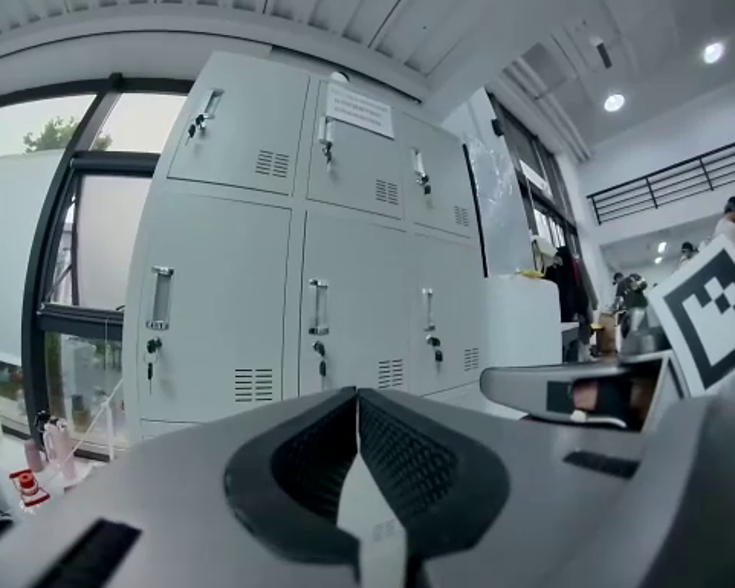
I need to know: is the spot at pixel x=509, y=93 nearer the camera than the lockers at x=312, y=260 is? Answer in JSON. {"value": false}
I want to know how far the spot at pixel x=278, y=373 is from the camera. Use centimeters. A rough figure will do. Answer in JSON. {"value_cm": 41}
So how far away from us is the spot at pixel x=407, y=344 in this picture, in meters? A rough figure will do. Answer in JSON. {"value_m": 0.55}
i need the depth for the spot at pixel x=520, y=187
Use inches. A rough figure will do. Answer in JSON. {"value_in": 97}
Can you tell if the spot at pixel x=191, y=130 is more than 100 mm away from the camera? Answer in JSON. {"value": true}
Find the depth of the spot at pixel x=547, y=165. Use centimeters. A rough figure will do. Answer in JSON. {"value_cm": 362}
